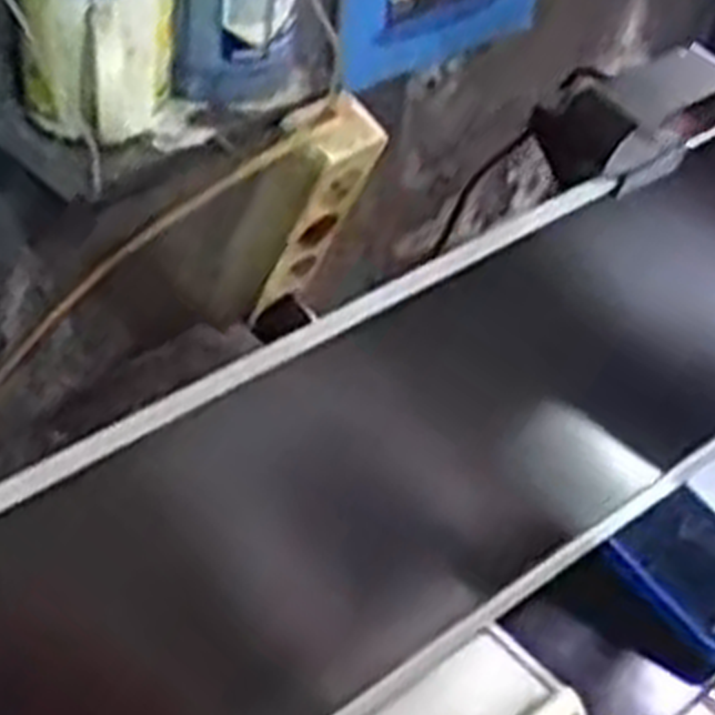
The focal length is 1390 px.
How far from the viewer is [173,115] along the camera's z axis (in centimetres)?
76.9

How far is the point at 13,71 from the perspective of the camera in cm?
74.5

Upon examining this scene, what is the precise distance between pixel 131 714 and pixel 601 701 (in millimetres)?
288

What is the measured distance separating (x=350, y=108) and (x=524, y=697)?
361mm

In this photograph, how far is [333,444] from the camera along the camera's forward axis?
1.051 metres

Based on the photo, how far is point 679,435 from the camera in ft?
4.604

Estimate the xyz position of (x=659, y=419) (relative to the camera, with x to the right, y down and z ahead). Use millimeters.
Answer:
(298, 60, 1392)

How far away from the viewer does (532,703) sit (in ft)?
2.738

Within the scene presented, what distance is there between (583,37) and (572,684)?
57.8 cm

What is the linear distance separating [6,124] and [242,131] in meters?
0.131

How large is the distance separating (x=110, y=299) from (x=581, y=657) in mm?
388

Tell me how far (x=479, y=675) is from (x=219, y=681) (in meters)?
0.154

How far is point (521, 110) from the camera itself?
114.9 cm

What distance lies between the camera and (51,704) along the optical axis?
740 millimetres

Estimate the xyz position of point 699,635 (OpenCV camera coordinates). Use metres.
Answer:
(0.208, 0.169, 0.870)

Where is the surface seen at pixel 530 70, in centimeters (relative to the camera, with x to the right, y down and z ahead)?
(14.2, -23.8, 114.1)

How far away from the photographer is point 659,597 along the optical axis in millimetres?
868

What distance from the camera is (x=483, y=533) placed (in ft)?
3.480
